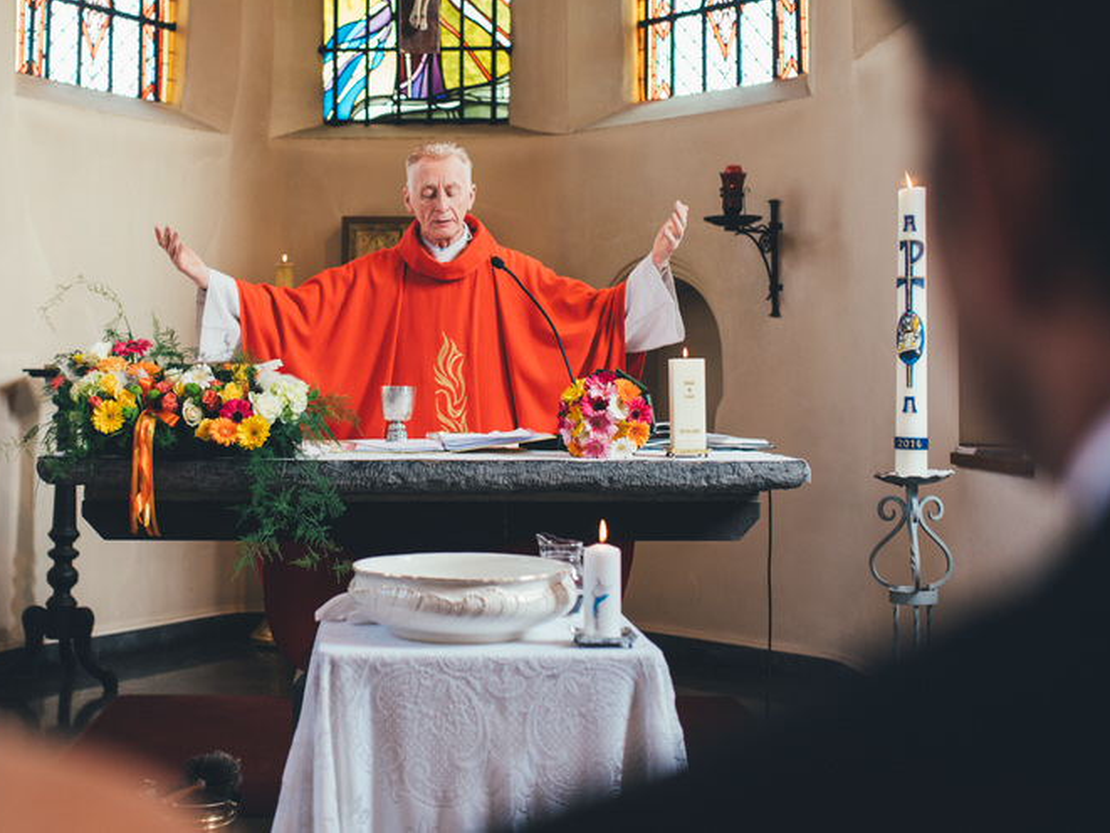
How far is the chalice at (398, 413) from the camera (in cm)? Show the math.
Opposite edges: (397, 385), (397, 442)
True size ≈ 16.0 cm
Apparent size = 442 - 385 = 57 px
Focal length ≈ 1260 px
Distance = focal length · true size / apparent size = 1260 · 16.0 / 57 = 353.7 cm
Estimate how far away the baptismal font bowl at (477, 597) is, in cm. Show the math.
Opposite edges: (350, 597), (576, 597)
True size ≈ 38.2 cm
Apparent size = 576 - 350 = 226 px
Distance = focal length · true size / apparent size = 1260 · 38.2 / 226 = 213.0 cm
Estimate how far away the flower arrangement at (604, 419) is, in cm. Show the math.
Opposite edges: (557, 414), (653, 414)
True size ≈ 24.3 cm
Apparent size = 653 - 557 = 96 px
Distance = focal length · true size / apparent size = 1260 · 24.3 / 96 = 318.9 cm
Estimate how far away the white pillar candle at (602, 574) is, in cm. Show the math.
Opposite edges: (602, 519), (598, 644)
True size ≈ 21.8 cm
Apparent size = √((602 - 598)² + (644 - 519)²) = 125 px
Distance = focal length · true size / apparent size = 1260 · 21.8 / 125 = 219.7 cm
